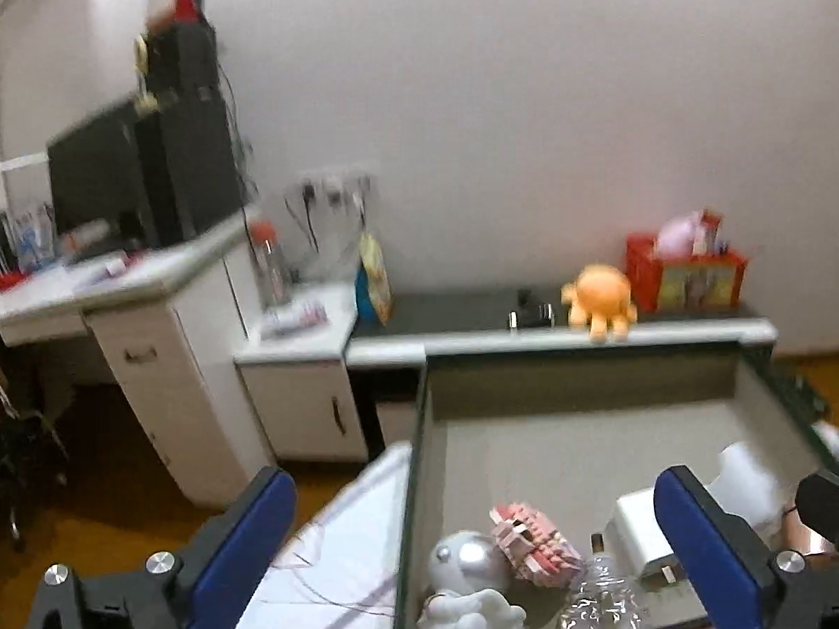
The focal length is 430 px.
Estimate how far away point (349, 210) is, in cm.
114.9
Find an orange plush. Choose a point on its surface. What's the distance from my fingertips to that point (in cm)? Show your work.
Where the fingertips would meet: at (469, 457), depth ≈ 13.1 cm
Orange plush: at (596, 295), depth ≈ 100.6 cm
Forward = object depth - fingertip depth = 100.6 - 13.1 = 87.5 cm
Right of the fingertips ≈ 30.2 cm
Down from the fingertips ≈ -15.1 cm
Total distance = √(forward² + right² + down²) = √(87.5² + 30.2² + (-15.1)²) = 93.8 cm
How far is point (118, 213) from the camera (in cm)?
94.0
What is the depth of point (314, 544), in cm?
24.5
